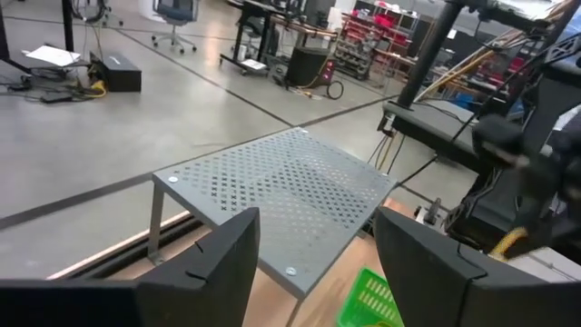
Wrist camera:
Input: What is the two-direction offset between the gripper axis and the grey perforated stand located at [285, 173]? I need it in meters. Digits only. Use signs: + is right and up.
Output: (-0.022, -0.093)
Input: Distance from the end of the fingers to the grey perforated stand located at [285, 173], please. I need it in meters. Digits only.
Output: 0.297
